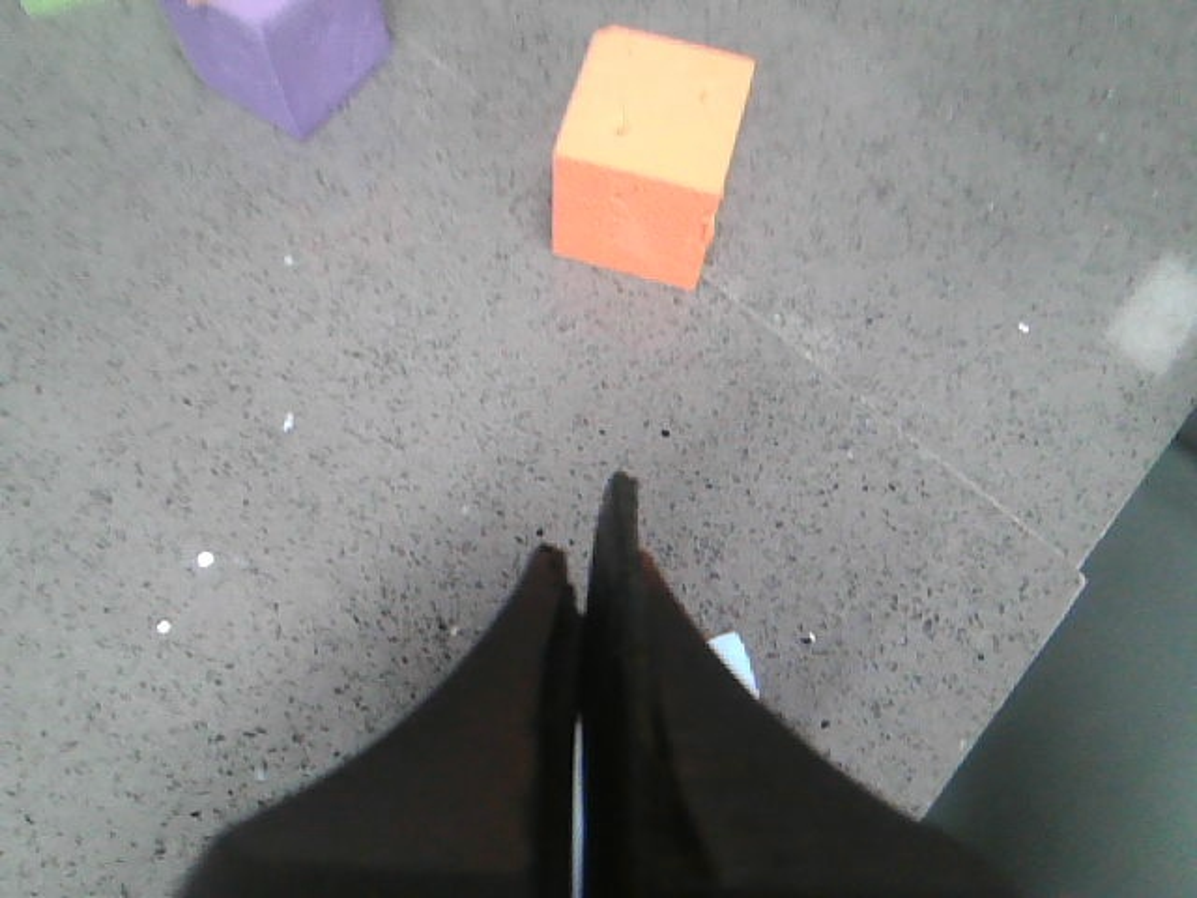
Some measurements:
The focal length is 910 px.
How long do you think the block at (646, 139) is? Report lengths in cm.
9 centimeters
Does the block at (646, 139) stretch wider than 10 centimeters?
nope
